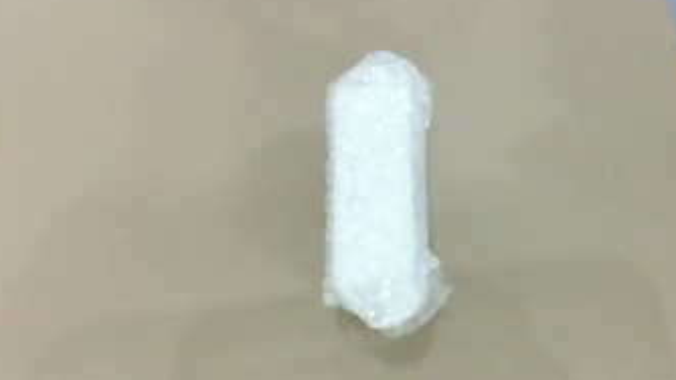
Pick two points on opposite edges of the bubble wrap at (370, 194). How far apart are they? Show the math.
True span: about 5.7 cm
Edge pixels: (328, 194), (426, 194)
Apparent span = 426 - 328 = 98 px
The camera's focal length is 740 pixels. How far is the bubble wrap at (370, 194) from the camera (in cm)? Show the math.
Distance from the camera = focal length * true span / apparent span = 740 * 5.7 / 98 = 43.0 cm
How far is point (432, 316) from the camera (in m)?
0.490
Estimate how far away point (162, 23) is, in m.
0.549
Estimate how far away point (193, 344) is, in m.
0.476
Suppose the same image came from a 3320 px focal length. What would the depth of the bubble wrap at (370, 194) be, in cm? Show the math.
Distance from the camera = focal length * true span / apparent span = 3320 * 5.7 / 98 = 193.1 cm
